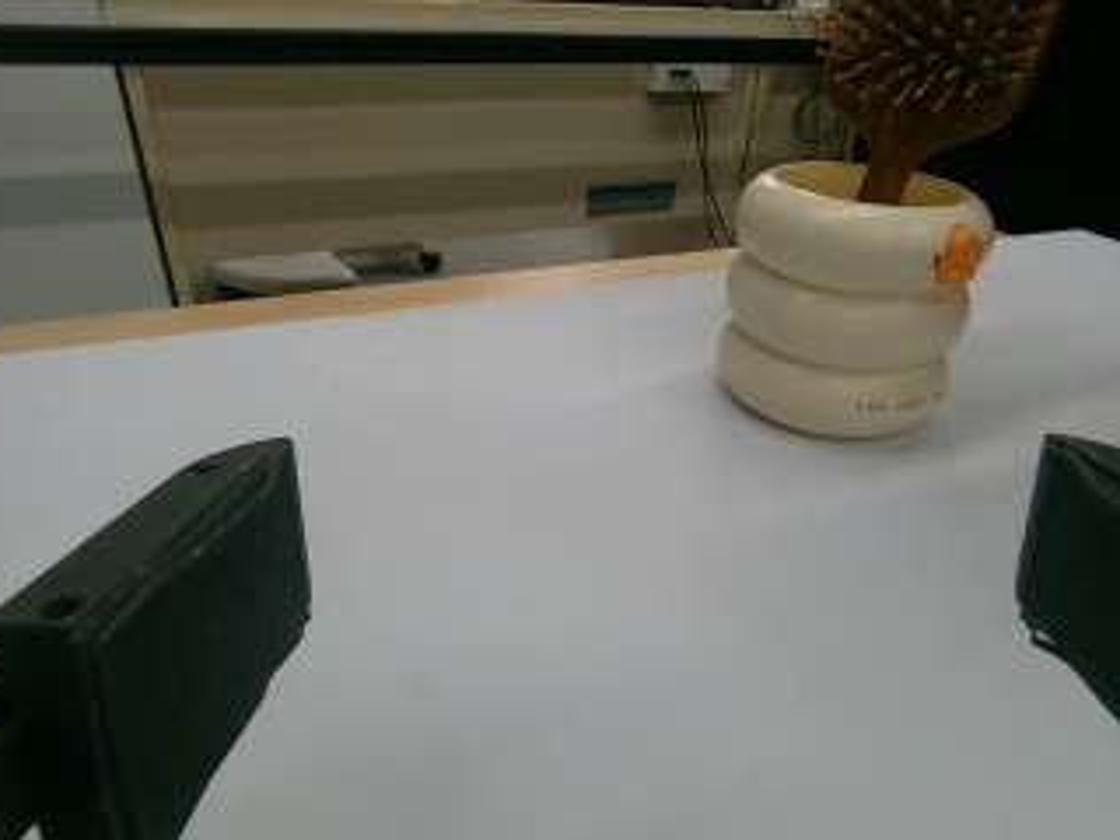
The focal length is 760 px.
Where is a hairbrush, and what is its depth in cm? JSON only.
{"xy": [936, 61], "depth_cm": 28.8}
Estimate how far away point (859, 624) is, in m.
0.231
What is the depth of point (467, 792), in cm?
17.9
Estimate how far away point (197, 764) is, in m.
0.067
